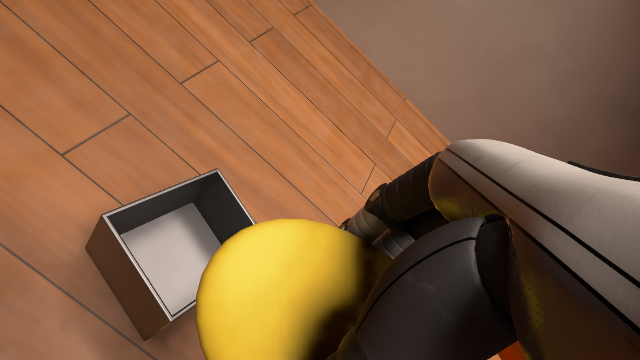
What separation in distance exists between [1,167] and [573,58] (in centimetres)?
268.1

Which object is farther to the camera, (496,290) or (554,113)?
(554,113)

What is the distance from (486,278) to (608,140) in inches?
116.63

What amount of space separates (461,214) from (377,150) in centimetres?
68.4

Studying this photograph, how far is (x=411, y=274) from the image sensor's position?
3.39 inches

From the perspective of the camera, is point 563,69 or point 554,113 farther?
point 554,113

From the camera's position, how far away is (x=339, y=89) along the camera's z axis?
2.645 ft

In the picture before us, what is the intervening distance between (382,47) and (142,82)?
232.2 centimetres

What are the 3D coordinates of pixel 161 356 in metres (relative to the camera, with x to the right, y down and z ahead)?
(-0.154, 0.172, 0.366)

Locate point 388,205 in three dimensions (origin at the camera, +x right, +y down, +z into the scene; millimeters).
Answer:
(29, 11, 160)

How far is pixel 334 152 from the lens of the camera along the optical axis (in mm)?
689

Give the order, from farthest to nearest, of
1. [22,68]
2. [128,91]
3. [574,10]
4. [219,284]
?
[574,10] → [128,91] → [22,68] → [219,284]

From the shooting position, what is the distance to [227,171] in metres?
0.522

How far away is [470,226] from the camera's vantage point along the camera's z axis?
0.276 ft

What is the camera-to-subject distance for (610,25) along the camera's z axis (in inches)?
81.46

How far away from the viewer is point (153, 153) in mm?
468

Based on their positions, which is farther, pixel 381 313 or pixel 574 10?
pixel 574 10

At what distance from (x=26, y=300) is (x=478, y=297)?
0.388 metres

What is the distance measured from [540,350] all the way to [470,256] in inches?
0.83

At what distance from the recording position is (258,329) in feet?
0.426

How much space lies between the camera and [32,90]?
1.366 feet

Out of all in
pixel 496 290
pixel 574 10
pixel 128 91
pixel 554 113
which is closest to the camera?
pixel 496 290

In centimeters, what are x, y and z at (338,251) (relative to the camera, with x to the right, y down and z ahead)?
(0.8, 2.9, 15.4)
